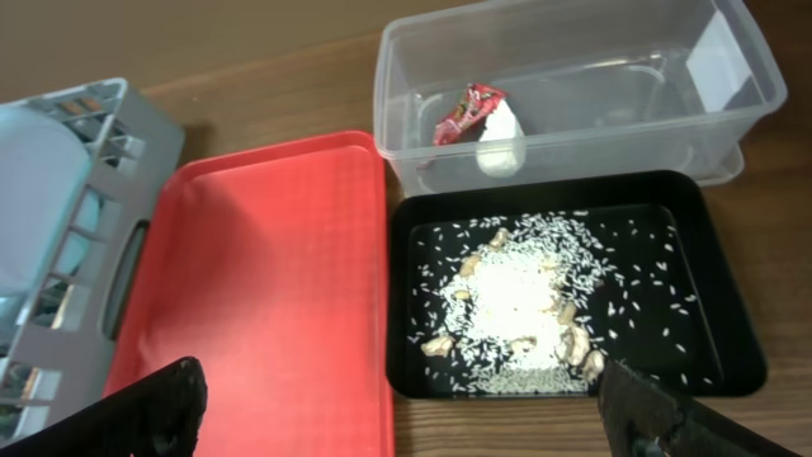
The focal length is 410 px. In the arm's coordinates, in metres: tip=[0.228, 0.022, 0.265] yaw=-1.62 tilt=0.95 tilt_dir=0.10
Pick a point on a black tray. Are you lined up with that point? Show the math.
Black tray: at (655, 198)
Where the gripper would land, going straight down: (472, 433)
Gap right in the picture ≈ 0.185 m
Gap up in the picture ≈ 0.194 m
Picture right, in the arm's axes = (cos(yaw), sin(yaw)) = (cos(-1.62), sin(-1.62)) = (-0.049, -0.999)
Picture up, in the arm's axes = (-sin(yaw), cos(yaw)) = (0.999, -0.049)
Move = gap right · picture right + gap up · picture up = 0.185 · (-0.049, -0.999) + 0.194 · (0.999, -0.049) = (0.185, -0.194) m
Target = tip + move = (0.228, 0.022) + (0.185, -0.194) = (0.413, -0.172) m
Distance to move = √(0.185² + (-0.194)²) = 0.268 m
Lined up (within 0.02 m)? 0.268 ≥ 0.02, so no
